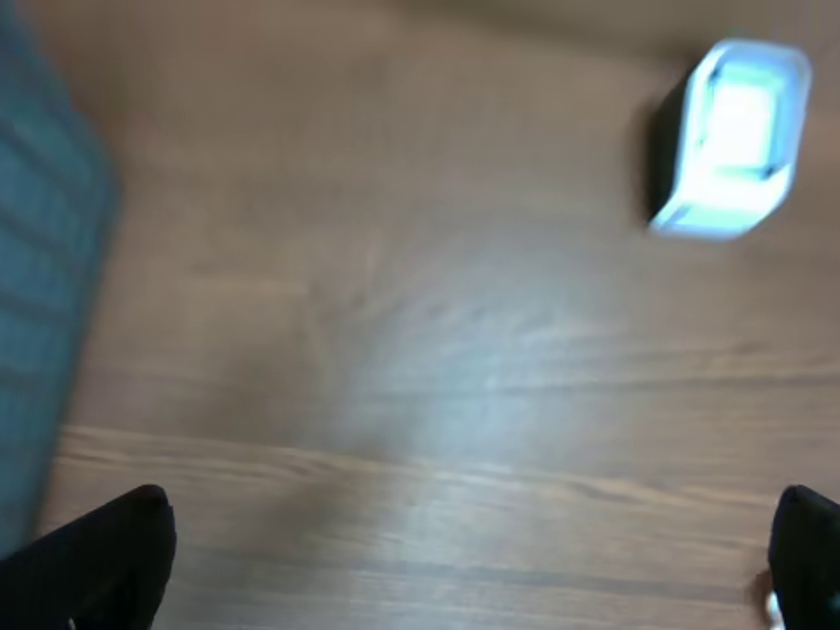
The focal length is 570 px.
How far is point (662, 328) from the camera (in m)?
0.476
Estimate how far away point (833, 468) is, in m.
0.478
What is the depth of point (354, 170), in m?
0.458
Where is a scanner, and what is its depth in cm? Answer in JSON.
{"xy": [739, 119], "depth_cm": 43.4}
